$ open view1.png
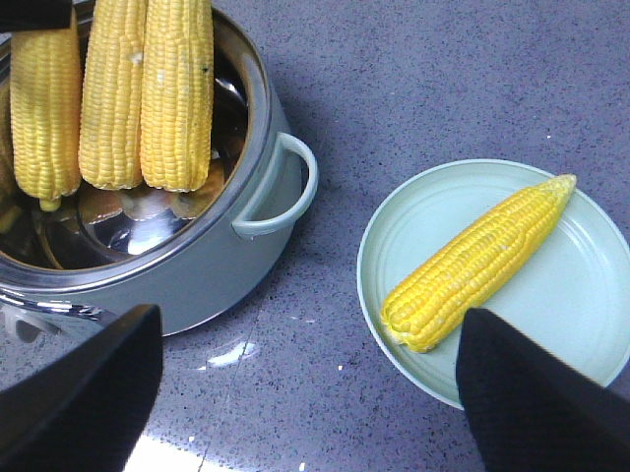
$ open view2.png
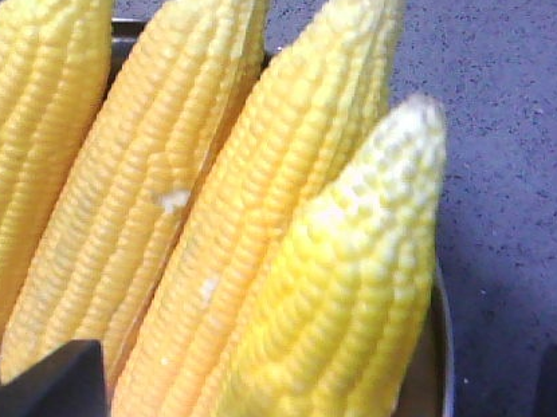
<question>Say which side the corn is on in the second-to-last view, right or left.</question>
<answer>right</answer>
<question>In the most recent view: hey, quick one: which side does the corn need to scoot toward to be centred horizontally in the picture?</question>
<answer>right</answer>
